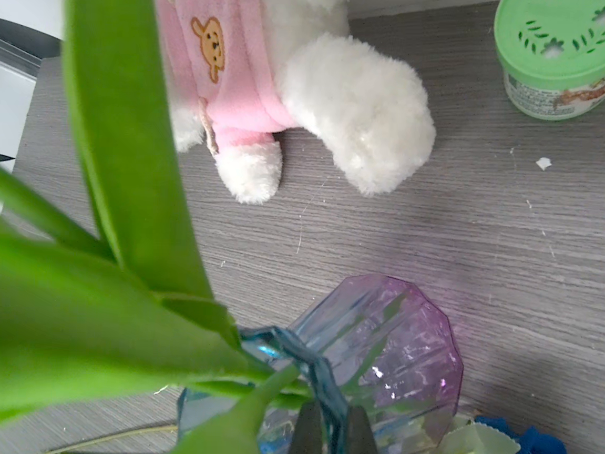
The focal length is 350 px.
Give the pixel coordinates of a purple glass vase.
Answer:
(406, 351)

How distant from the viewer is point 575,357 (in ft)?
0.569

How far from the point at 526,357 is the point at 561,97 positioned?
0.137 m

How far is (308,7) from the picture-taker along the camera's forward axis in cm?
21.3

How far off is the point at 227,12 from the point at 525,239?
0.761 ft

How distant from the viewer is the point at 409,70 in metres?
0.181

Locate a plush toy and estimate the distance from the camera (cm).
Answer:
(293, 66), 22.6 cm

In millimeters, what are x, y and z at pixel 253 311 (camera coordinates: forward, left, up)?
(310, 40, -66)

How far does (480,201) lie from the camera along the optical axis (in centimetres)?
21.4

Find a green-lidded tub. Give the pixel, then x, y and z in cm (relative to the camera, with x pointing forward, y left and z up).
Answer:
(572, 28), at (15.4, -13.2, 9.1)

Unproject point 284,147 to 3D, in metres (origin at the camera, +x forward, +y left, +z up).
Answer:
(0.318, 0.014, 0.066)

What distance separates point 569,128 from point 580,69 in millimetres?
51

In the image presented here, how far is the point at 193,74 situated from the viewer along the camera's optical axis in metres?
0.274

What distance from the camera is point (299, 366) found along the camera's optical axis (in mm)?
105

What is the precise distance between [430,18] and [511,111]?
100 millimetres

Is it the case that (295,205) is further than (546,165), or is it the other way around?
(295,205)

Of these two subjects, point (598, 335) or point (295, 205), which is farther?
point (295, 205)

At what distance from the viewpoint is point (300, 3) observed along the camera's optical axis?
213 millimetres

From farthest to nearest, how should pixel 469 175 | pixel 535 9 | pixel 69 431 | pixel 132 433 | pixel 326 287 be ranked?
pixel 69 431 > pixel 132 433 > pixel 326 287 > pixel 469 175 > pixel 535 9

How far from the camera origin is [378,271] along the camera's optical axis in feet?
0.811
